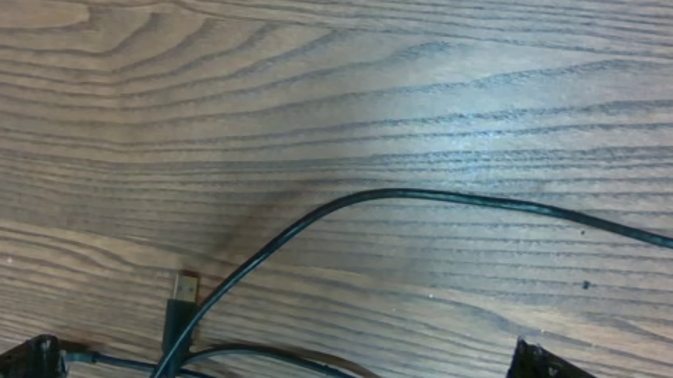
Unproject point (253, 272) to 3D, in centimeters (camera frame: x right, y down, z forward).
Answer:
(-4.4, 4.4, 23.7)

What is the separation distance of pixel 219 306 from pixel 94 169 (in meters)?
0.101

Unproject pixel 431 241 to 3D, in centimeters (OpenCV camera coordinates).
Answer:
(4.6, 2.6, 23.2)

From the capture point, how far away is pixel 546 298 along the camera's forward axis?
0.230m

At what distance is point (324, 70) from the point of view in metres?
0.231

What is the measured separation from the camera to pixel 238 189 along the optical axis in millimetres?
236

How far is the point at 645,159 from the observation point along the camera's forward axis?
0.740ft

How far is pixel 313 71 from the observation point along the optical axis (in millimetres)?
232

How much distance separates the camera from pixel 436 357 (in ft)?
0.767

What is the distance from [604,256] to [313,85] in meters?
0.162

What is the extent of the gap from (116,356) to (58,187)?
0.325 ft

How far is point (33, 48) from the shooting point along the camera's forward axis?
23.8 cm

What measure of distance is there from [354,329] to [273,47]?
149 millimetres

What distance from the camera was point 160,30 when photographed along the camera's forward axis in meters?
0.235

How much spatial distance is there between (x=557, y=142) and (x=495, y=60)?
0.160 feet

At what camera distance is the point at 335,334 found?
23.6 centimetres

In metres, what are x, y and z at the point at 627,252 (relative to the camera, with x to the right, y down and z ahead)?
(0.136, 0.030, 0.228)

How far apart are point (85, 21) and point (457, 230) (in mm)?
223
